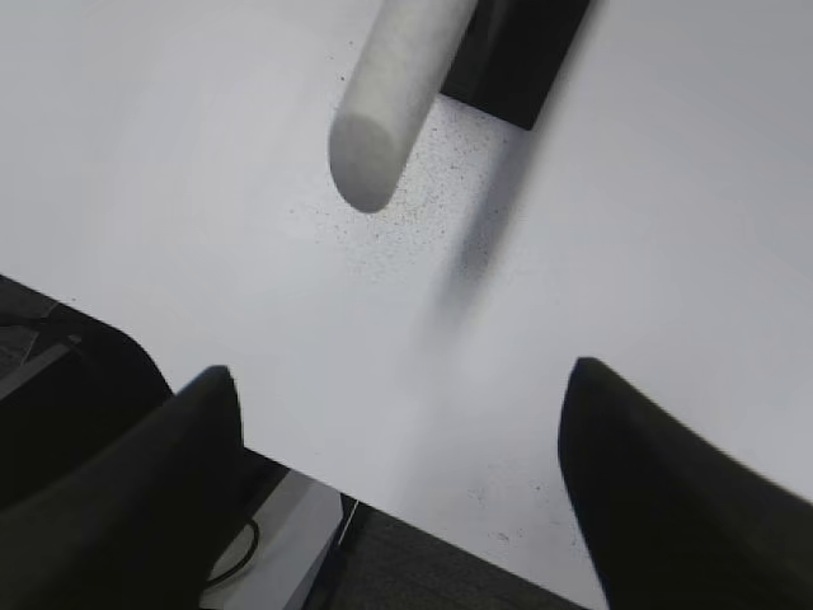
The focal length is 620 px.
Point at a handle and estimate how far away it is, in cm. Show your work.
Location: (408, 54)
Endpoints: (352, 76), (429, 110)
Span in the image = √((429 − 352)² + (110 − 76)²) = 84 px
True span ≈ 2.0 cm
Distance from the camera = focal length × true span / span in the image = 620 × 2.0 / 84 = 14.8 cm
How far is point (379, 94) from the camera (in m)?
0.138
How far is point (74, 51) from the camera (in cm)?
29.7
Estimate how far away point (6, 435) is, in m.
0.572
